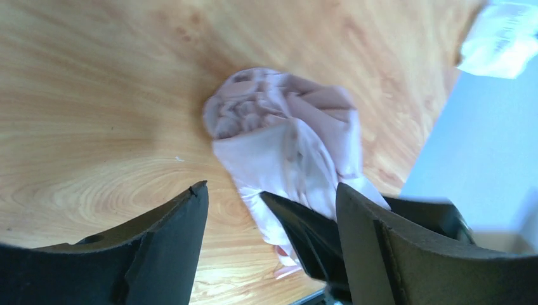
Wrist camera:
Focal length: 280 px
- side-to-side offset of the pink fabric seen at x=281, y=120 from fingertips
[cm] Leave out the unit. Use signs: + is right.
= 0.6
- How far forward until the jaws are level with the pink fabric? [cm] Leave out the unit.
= 3.4
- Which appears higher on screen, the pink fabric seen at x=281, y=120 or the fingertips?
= the pink fabric seen at x=281, y=120
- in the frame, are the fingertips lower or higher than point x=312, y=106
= lower
